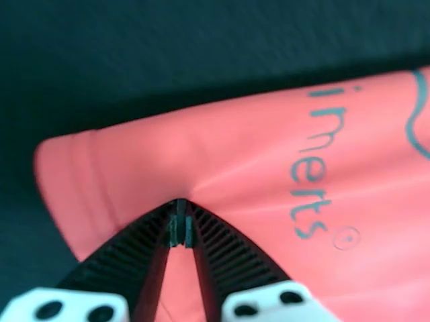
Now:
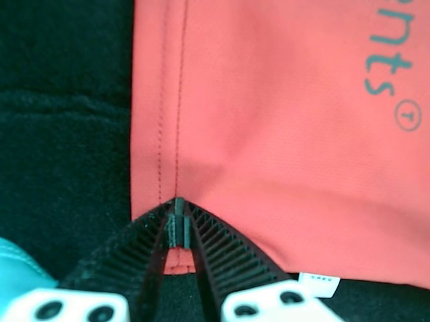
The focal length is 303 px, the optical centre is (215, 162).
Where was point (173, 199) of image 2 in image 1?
moved
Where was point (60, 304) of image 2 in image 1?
on the gripper
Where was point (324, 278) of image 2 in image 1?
out of view
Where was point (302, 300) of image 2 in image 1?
on the gripper
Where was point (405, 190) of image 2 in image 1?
[410, 262]
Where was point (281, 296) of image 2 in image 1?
on the gripper
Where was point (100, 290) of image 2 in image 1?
on the gripper
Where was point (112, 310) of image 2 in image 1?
on the gripper
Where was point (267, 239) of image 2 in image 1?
out of view
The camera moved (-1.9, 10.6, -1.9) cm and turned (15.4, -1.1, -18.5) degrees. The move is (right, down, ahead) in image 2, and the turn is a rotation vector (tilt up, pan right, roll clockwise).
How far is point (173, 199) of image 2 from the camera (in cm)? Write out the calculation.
Match in image 1: it moved, so can't triangulate
Estimated depth: about 13.2 cm
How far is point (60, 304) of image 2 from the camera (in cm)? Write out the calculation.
Match in image 1: it moves with the camera, so can't triangulate
Estimated depth: about 7.2 cm
